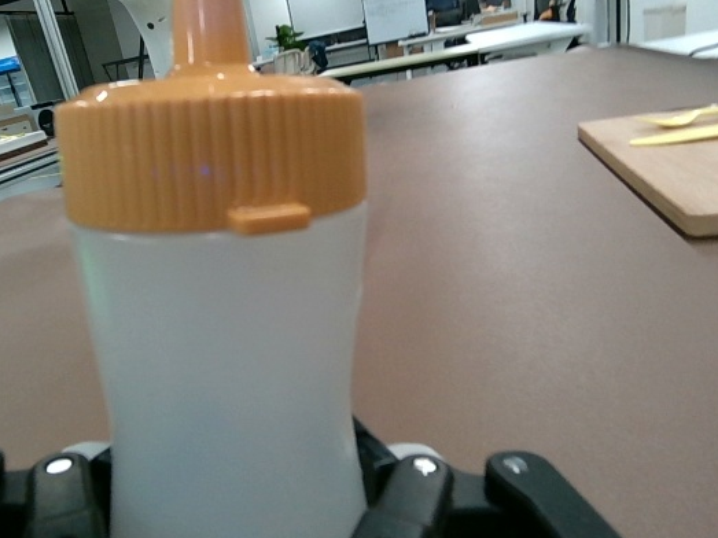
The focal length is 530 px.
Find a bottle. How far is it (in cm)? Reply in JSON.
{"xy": [216, 184], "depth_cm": 8.3}
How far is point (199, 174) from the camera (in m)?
0.082
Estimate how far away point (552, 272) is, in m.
0.342
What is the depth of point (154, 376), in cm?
9.2
